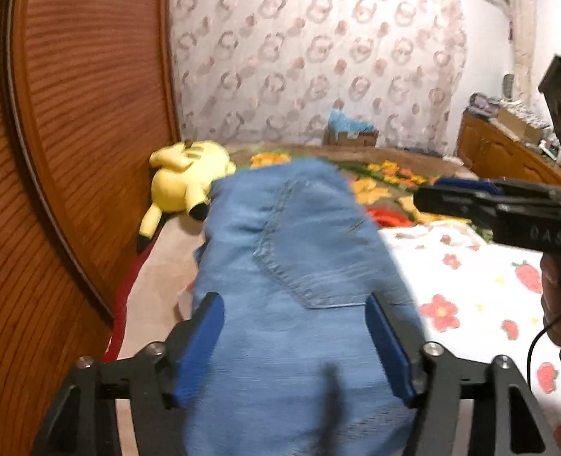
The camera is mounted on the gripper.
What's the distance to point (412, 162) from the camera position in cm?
It's 113.1 cm away.
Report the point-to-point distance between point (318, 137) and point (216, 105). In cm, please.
approx 74.4 cm
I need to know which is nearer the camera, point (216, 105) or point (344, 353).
Point (344, 353), it seems.
